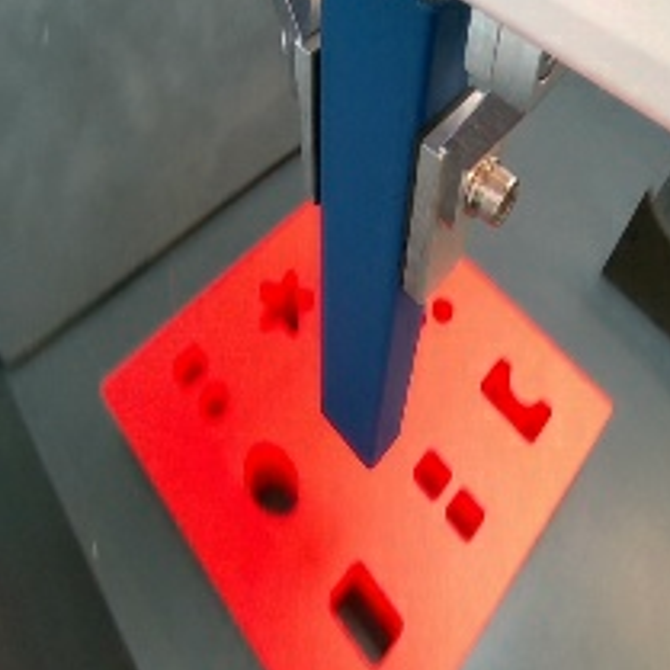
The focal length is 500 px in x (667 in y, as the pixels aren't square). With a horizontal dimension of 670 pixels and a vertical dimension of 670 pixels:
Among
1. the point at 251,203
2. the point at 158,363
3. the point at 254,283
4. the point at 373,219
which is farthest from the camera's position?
the point at 251,203

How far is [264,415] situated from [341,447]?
0.159 feet

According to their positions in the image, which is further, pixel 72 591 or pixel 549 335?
pixel 549 335

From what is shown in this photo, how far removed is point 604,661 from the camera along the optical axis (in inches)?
11.71

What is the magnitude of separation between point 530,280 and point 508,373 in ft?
0.38

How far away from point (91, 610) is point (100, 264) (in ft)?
0.62

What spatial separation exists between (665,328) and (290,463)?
311 mm

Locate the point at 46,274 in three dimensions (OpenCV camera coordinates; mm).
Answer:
(-210, -33, 368)

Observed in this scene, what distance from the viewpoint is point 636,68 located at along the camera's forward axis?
62mm

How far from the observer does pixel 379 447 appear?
0.673 feet

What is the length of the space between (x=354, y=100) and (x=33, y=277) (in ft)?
1.09

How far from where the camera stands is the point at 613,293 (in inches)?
16.13

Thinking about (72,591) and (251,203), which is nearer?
(72,591)

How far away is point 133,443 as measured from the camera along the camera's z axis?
0.29m

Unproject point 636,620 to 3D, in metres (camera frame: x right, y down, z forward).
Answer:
(0.187, 0.133, 0.307)

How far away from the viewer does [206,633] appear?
0.30 meters

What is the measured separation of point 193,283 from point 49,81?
14.6 centimetres

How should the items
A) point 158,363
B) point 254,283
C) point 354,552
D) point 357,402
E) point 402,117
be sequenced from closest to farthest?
point 402,117, point 357,402, point 354,552, point 158,363, point 254,283

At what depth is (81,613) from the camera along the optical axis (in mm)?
280

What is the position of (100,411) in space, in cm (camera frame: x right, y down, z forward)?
(-16.5, 4.1, 35.6)

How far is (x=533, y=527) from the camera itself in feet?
0.92

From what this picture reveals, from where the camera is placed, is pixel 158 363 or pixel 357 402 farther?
pixel 158 363

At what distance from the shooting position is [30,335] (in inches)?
14.44
